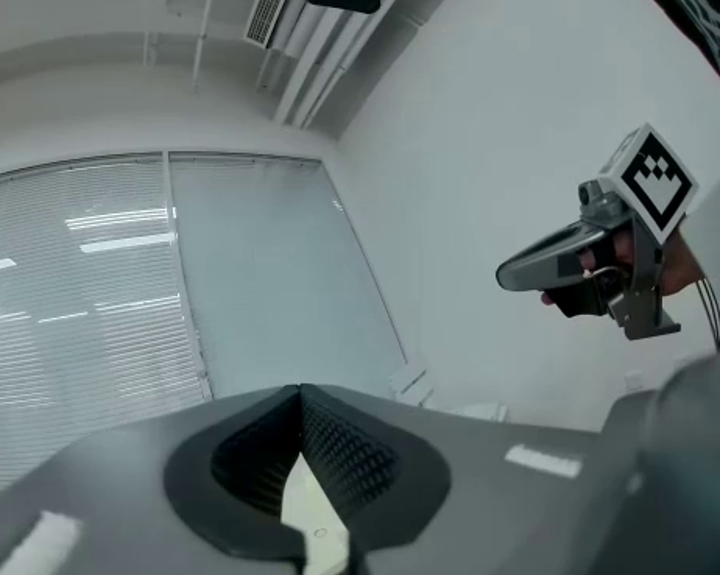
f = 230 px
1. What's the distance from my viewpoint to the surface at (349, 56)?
approx. 122.5 cm
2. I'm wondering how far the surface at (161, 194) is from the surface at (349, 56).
approx. 153.4 cm
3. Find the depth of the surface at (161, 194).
approx. 79.0 cm
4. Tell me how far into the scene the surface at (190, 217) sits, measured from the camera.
approx. 87.4 cm
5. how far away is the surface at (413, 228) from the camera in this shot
approx. 148.3 cm
